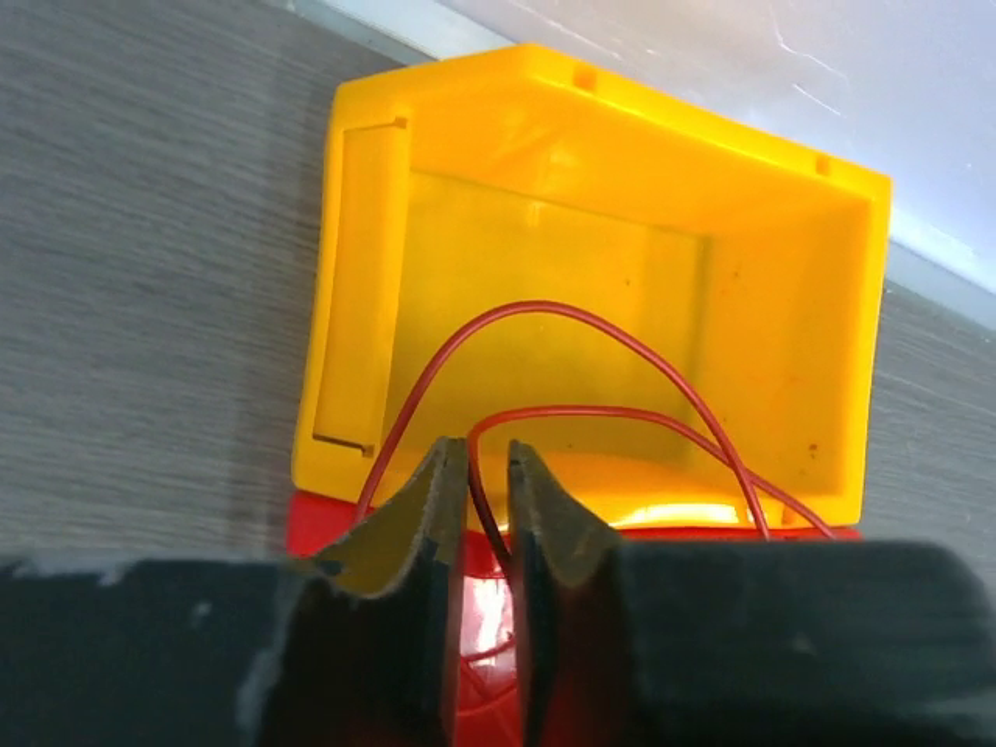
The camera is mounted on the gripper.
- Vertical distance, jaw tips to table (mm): 75
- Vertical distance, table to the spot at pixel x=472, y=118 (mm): 50
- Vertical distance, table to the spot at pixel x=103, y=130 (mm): 0
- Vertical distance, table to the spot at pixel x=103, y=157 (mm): 0
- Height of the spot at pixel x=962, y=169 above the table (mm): 55
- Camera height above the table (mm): 213
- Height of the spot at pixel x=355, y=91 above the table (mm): 35
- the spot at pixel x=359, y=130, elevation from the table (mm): 36
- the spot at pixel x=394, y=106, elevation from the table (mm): 45
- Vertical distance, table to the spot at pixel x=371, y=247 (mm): 40
